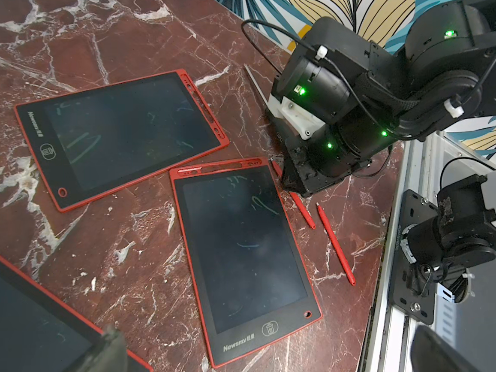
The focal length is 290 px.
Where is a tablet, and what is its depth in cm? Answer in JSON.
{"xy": [110, 136], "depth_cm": 37.0}
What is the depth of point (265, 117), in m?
0.48
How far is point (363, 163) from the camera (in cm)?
30.8
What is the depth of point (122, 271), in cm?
31.0
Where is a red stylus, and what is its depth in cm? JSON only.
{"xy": [333, 237], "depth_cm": 42.1}
